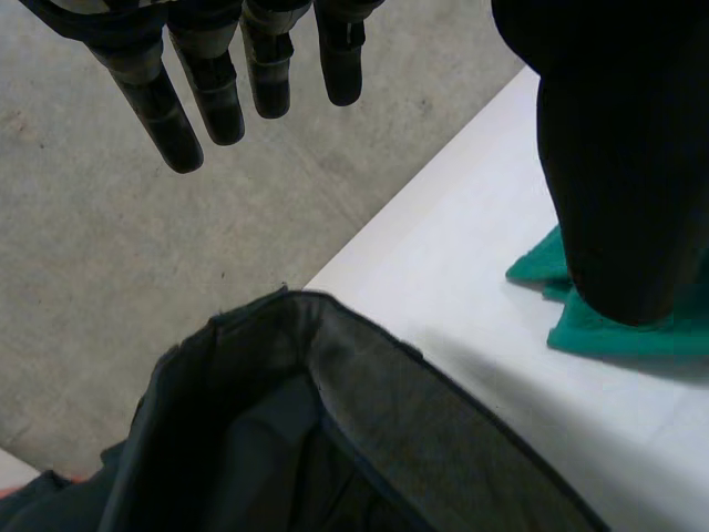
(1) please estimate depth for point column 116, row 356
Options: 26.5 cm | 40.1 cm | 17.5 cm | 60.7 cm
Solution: 60.7 cm
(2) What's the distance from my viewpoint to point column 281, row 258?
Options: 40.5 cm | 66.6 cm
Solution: 66.6 cm
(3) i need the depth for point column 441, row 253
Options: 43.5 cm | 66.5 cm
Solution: 43.5 cm
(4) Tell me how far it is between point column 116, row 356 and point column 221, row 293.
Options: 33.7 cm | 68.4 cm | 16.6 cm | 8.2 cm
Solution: 16.6 cm
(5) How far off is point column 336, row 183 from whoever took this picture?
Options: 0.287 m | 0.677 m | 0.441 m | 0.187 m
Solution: 0.677 m
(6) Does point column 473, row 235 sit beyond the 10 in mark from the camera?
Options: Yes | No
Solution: Yes
